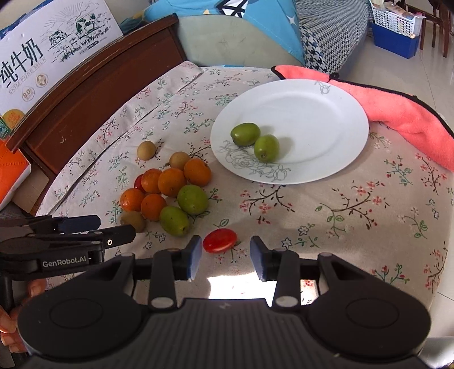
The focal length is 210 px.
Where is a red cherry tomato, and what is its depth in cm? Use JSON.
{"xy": [219, 241], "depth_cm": 18.0}
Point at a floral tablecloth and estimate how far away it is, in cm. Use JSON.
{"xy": [355, 226], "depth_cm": 16.3}
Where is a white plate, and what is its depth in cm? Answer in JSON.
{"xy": [311, 114], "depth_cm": 25.0}
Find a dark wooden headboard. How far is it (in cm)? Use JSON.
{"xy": [85, 94], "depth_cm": 33.4}
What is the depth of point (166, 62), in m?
0.458
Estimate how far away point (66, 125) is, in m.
0.327
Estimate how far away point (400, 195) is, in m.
0.161
